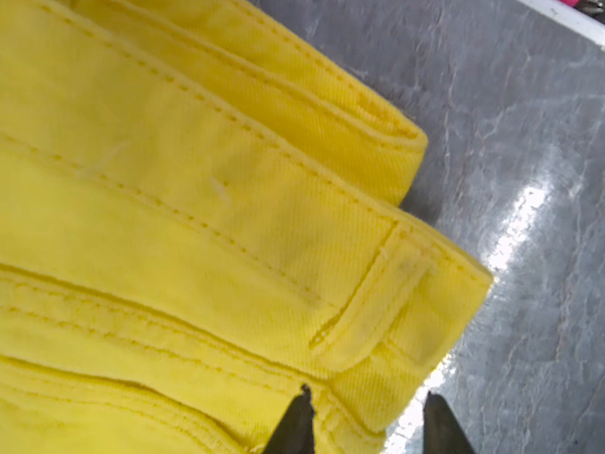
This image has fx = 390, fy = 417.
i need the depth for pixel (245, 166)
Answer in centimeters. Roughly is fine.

about 11 cm

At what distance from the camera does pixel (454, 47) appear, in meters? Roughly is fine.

about 0.11 m

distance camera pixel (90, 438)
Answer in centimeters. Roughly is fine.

about 15 cm

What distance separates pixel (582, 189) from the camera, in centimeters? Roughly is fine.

about 11 cm

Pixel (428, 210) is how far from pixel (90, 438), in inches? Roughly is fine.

about 5 in

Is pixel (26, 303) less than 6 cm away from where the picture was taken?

no

